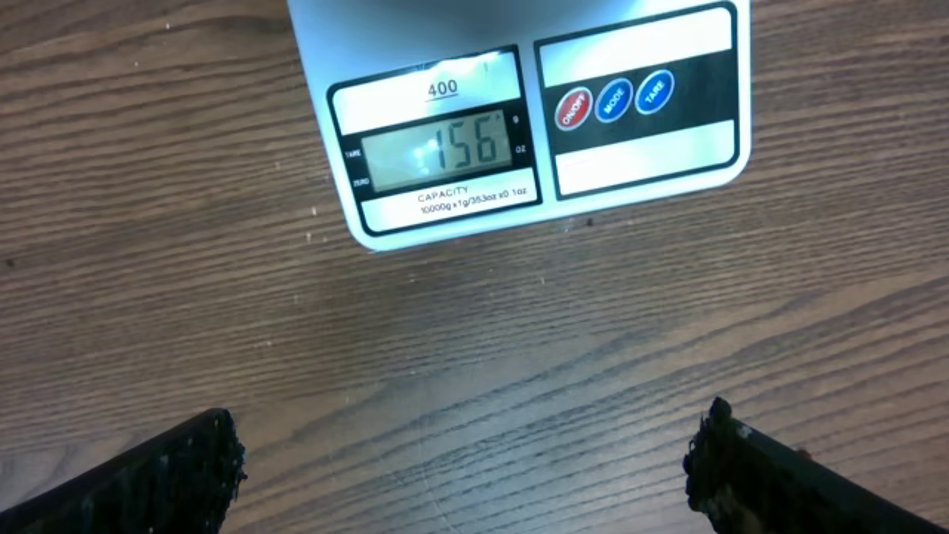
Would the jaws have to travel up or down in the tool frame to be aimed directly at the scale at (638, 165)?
You'd move up.

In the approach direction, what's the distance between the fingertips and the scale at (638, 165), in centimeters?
That'd be 10.4 centimeters.

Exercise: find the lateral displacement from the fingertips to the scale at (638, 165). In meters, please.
0.060 meters right.

